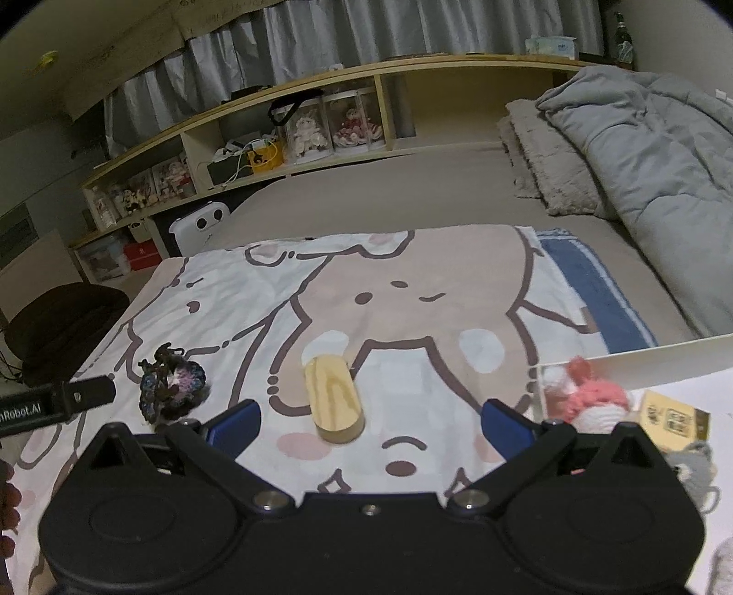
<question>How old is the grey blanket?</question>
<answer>The photo can't tell me how old the blanket is.</answer>
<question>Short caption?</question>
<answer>A black gripper faces a cartoon-print cloth holding a few small objects, with shelves and curtains behind.</answer>
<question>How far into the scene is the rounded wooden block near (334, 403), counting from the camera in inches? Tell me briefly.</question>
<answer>I'd say 11.4 in.</answer>
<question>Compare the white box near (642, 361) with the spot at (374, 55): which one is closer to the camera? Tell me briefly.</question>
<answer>The white box near (642, 361), it seems.</answer>
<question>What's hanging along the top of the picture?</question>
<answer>Grey curtains</answer>
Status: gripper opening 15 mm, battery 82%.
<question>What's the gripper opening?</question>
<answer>15 mm</answer>
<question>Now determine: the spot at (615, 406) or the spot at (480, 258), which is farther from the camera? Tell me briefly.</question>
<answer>The spot at (480, 258), it's more distant.</answer>
